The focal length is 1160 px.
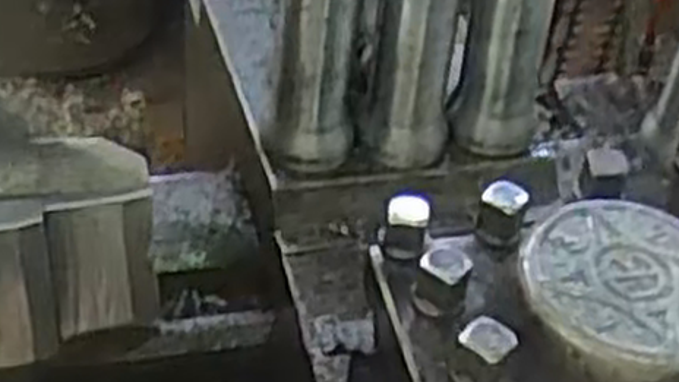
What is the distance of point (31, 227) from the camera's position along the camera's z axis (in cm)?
47.1

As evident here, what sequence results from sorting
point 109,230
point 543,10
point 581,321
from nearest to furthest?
point 581,321 → point 109,230 → point 543,10

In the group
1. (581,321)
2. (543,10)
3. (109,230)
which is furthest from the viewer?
(543,10)

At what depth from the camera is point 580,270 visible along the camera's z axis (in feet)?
1.410

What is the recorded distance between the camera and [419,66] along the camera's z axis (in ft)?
2.235

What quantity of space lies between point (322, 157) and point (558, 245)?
280 millimetres

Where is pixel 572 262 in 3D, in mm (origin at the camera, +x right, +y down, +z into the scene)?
(86, 26, 432)

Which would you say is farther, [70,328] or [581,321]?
[70,328]

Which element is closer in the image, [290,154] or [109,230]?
[109,230]

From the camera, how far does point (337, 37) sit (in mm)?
654

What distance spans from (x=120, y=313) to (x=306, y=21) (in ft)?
0.699

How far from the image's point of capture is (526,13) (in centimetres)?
67.3

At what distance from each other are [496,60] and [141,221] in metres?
0.276

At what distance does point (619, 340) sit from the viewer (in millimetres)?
407

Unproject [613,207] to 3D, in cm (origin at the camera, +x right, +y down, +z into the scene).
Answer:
(10.6, 0.6, 45.4)

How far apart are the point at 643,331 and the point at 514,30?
305mm

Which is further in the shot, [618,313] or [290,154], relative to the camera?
[290,154]

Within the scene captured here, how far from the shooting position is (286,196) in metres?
0.684

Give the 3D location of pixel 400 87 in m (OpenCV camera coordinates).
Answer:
(0.036, -0.062, 0.686)

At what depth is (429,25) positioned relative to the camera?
664 millimetres

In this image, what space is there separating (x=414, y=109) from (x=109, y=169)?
23.3cm

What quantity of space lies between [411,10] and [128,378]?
11.58 inches

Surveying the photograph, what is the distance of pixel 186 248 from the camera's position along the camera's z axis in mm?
719
